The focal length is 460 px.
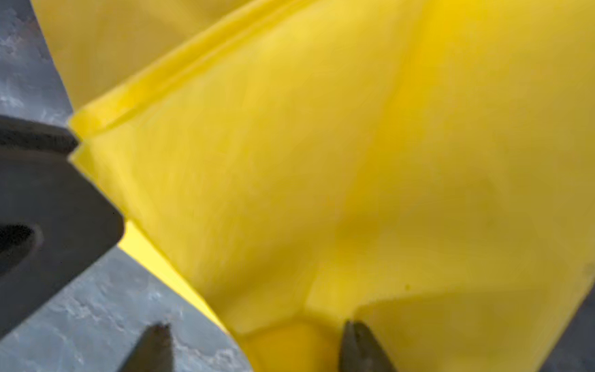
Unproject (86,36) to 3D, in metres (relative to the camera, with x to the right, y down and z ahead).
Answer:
(-0.066, -0.044, 0.134)

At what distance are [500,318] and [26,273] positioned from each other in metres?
0.09

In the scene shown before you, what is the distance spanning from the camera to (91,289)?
167mm

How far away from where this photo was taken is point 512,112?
0.09 meters

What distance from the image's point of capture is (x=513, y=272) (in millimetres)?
100

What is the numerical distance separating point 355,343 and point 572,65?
61 mm

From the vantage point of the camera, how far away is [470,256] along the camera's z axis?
101mm

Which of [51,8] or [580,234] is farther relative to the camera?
[51,8]

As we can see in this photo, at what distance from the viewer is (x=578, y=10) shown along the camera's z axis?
0.08 metres

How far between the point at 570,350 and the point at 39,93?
16.9 cm

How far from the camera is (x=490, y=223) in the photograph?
0.323 feet

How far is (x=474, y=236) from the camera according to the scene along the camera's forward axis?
100 mm

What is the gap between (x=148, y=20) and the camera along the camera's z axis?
12.2cm

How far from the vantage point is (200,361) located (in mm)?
149

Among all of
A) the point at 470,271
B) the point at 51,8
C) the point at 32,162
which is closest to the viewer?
the point at 32,162

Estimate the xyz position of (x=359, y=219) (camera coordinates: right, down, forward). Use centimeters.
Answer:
(1.3, 0.6, 10.9)

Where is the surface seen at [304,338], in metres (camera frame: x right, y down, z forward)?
(0.001, 0.031, 0.114)

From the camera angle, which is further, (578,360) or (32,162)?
(578,360)

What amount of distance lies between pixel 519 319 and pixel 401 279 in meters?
0.02

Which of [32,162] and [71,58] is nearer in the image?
[32,162]

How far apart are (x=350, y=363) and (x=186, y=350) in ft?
0.26

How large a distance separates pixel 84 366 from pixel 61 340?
0.01 metres

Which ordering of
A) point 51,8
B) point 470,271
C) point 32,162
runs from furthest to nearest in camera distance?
point 51,8
point 470,271
point 32,162
